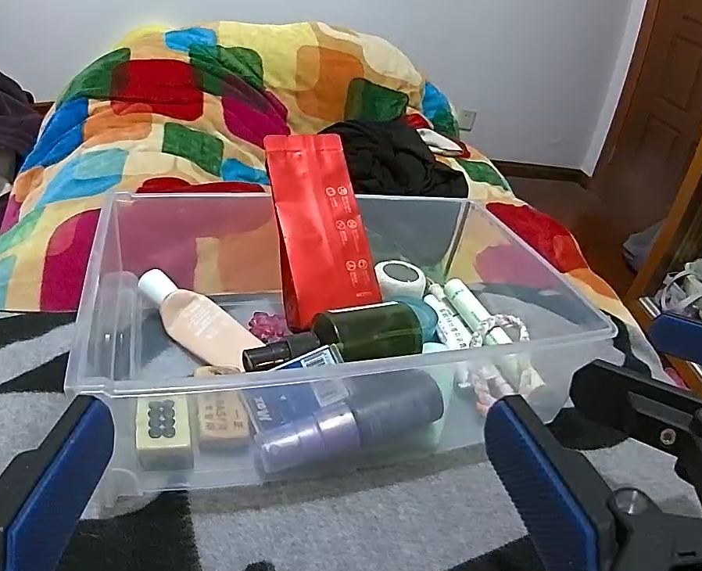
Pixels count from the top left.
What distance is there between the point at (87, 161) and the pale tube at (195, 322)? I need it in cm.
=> ~45.4 centimeters.
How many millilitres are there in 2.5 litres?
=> There are 2,500 millilitres in 2.5 litres.
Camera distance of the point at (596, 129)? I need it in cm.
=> ~222.4 centimeters.
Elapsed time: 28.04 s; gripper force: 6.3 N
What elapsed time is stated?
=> The stated elapsed time is 28.04 s.
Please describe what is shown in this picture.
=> The picture shows a clear plastic container holding bottles, tubes and other small items on a grey and black patterned surface, with a multicoloured blanket behind it and parts of a gripper at the edges.
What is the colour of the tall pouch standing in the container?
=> The tall pouch is red.
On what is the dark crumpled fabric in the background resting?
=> The dark crumpled fabric is resting on the multicoloured blanket.
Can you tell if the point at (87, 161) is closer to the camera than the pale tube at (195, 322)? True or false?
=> False.
